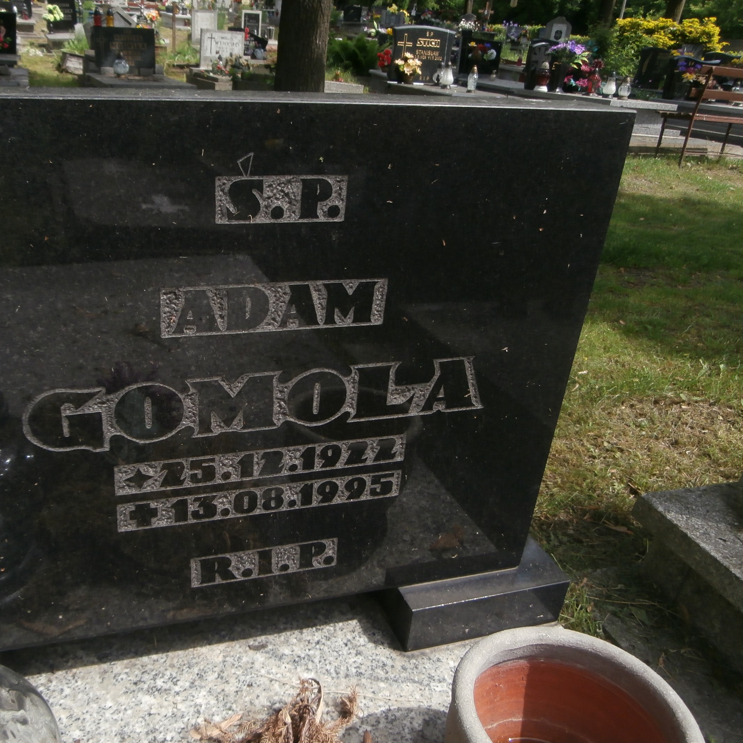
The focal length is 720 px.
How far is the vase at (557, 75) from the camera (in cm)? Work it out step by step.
Opposite edges: (561, 61), (553, 92)
Actual size ≈ 38.1 cm
Size in pixels = sqrt((561 - 553)^2 + (92 - 61)^2) = 32 px
Depth = focal length * actual size / size in pixels = 720 * 38.1 / 32 = 857.2 cm
